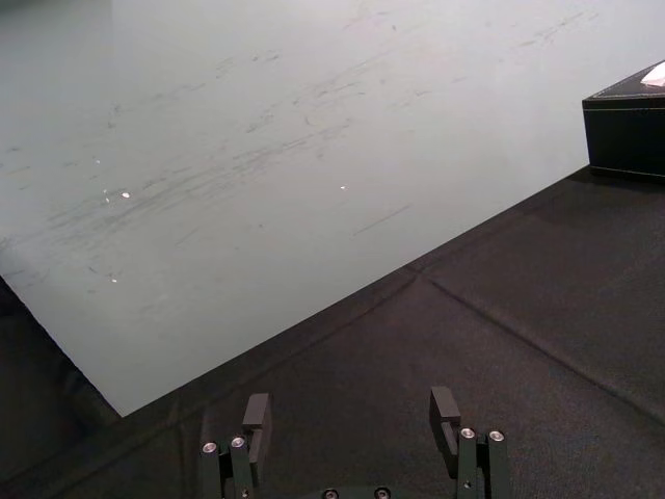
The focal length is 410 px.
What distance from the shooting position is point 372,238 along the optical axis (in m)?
0.760

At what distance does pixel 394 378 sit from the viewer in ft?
1.333

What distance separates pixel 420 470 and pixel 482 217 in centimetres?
61.4

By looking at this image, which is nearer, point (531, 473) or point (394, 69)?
point (531, 473)

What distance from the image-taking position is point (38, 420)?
23.42 inches

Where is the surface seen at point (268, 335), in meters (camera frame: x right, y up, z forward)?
(-0.123, -0.156, 0.752)

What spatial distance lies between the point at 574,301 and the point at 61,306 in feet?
2.298

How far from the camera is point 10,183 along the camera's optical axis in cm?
58.1

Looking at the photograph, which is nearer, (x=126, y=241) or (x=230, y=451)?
(x=230, y=451)

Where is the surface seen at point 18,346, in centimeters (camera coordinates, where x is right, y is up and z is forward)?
(-46.3, -14.1, 59.5)

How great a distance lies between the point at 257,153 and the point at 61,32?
0.988 feet

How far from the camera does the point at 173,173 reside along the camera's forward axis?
631mm

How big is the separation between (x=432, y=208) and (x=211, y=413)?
51.9cm

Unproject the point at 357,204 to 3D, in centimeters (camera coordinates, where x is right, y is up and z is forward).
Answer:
(3.9, 8.1, 73.3)

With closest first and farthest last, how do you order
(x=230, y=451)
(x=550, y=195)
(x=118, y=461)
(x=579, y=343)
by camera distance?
(x=230, y=451) < (x=579, y=343) < (x=118, y=461) < (x=550, y=195)

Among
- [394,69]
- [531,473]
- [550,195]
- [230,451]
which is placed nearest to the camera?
[230,451]

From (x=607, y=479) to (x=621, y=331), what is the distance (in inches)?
5.18

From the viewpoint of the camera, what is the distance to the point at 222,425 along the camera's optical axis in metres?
0.459

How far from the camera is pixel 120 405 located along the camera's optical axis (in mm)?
710

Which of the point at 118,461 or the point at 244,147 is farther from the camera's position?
the point at 244,147

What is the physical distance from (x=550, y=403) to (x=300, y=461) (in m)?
0.213

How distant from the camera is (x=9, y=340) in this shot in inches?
23.14

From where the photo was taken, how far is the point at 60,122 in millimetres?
576
